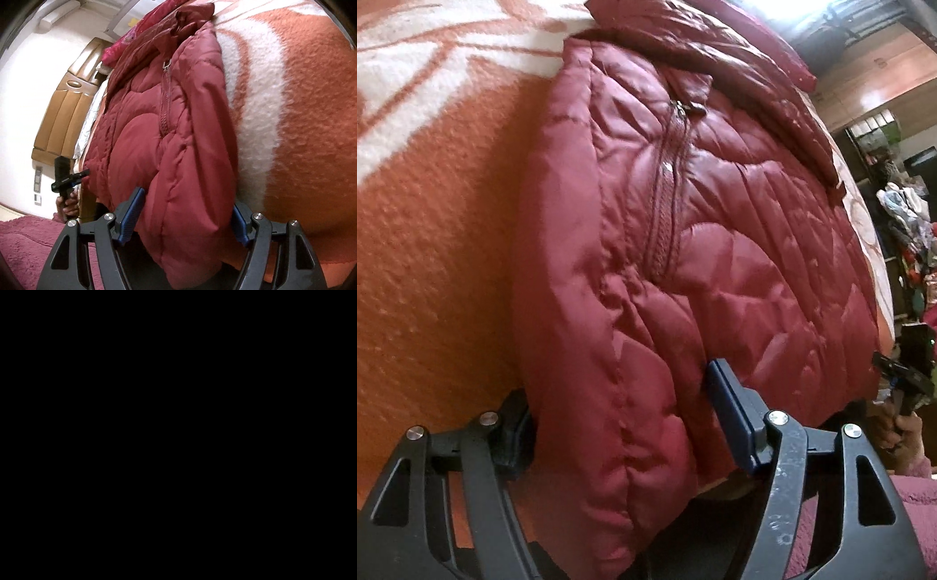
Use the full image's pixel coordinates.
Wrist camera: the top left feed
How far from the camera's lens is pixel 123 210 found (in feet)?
0.27

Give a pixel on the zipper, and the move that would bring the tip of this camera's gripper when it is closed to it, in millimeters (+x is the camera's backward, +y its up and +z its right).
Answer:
[166,98], offset (-23, 101, -18)

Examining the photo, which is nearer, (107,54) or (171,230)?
(171,230)

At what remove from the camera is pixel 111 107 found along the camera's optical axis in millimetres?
349

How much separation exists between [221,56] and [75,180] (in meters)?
0.49

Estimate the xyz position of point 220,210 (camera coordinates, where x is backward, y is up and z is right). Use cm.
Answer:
(-7.7, -3.5, 2.4)

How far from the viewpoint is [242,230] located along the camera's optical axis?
0.219 ft

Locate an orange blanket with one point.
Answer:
(308, 125)

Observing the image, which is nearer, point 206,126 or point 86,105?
point 206,126

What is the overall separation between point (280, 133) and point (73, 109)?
1544 millimetres

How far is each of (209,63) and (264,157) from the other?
93mm

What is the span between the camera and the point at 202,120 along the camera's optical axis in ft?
0.31

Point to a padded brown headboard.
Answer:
(60, 120)

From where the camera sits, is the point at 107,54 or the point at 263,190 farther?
the point at 107,54

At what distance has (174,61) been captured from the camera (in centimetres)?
16.3

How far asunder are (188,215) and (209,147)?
0.04 meters

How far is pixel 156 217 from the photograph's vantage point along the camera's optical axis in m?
0.09

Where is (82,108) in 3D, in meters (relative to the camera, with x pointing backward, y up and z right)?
(-1.089, 0.454, -1.003)

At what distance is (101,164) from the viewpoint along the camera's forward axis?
0.27 m

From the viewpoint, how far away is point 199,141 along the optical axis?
9.2 centimetres
